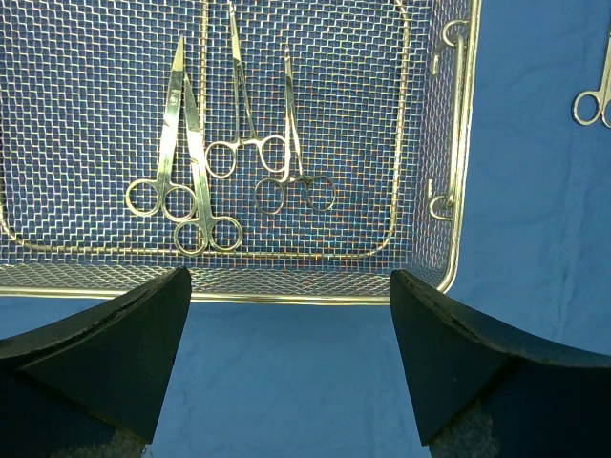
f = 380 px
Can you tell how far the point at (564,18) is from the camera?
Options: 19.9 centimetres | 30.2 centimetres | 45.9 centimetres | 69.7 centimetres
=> 30.2 centimetres
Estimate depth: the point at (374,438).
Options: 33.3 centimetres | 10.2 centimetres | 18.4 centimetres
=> 33.3 centimetres
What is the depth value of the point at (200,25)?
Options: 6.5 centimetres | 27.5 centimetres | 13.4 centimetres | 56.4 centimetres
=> 27.5 centimetres
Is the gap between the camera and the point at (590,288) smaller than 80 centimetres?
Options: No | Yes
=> Yes
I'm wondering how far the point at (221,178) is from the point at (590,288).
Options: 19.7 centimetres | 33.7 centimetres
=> 33.7 centimetres
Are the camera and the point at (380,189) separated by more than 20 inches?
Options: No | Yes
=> No
